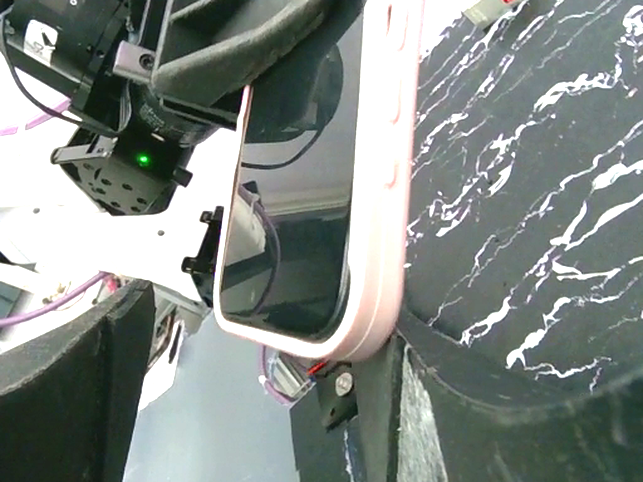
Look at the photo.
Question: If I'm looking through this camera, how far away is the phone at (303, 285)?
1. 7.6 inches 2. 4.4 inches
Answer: 2

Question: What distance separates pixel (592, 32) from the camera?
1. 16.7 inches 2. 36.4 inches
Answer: 1

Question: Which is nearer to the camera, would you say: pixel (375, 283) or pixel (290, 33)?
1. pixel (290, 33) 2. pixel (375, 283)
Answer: 2

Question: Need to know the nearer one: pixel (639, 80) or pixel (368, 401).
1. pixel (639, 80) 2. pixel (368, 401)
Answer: 2

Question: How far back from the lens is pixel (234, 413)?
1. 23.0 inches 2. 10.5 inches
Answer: 1

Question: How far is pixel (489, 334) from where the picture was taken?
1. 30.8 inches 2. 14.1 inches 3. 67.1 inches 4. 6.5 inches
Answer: 2

